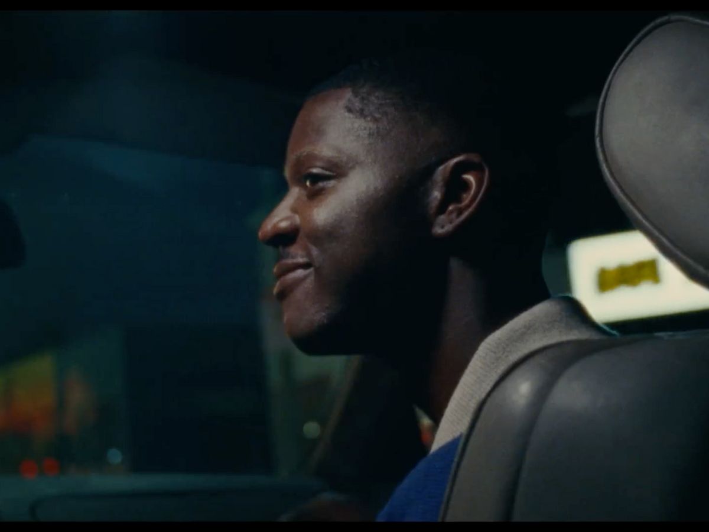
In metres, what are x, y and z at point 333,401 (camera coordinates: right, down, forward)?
(-0.07, 0.42, 3.24)

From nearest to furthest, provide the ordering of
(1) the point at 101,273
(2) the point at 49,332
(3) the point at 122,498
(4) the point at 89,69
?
(4) the point at 89,69, (3) the point at 122,498, (1) the point at 101,273, (2) the point at 49,332

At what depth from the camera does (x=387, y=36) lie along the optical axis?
2.49 meters

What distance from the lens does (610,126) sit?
4.94 ft

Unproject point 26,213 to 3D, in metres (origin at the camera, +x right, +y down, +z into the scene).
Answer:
(-0.90, -0.14, 2.87)

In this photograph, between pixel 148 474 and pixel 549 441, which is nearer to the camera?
pixel 549 441

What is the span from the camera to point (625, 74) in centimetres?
150

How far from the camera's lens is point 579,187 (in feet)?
9.28

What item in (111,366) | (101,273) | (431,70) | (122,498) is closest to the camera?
(431,70)

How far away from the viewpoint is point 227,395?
5253 millimetres

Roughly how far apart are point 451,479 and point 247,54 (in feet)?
4.88

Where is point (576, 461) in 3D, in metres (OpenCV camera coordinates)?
(0.25, 0.22, 1.18)

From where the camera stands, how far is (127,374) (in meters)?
4.50

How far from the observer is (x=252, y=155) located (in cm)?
296

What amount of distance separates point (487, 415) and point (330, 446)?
2.05m

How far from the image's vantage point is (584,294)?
660 centimetres

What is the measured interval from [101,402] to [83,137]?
2308 mm

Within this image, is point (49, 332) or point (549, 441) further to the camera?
point (49, 332)

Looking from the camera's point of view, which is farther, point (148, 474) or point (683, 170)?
point (148, 474)

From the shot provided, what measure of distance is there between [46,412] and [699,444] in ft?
17.4

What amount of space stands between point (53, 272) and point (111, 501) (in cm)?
133

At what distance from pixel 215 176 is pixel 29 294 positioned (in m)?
1.93

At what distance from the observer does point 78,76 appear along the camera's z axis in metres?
2.55
